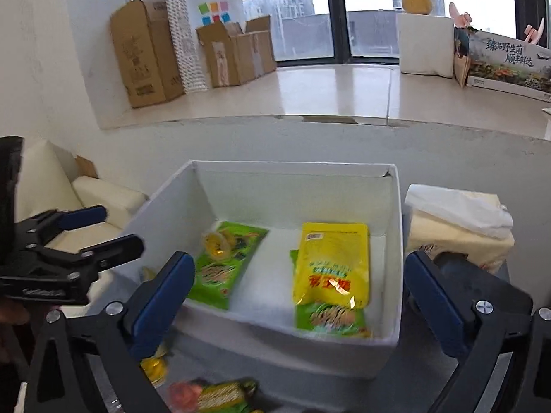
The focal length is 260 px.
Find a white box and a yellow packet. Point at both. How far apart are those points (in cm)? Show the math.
White box: pixel (275, 196), depth ~ 34.5 cm
Yellow packet: pixel (332, 259), depth ~ 28.3 cm
Difference in the image plane ~ 10.0 cm
Depth difference = 34.5 - 28.3 = 6.2 cm
Straight-line distance = sqrt(difference in the image plane**2 + depth difference**2) = sqrt(10.0**2 + 6.2**2) = 11.8 cm
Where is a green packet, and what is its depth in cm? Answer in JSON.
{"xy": [321, 317], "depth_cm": 23.3}
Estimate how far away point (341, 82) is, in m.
0.583
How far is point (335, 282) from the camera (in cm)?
25.4
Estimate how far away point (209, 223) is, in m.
0.397
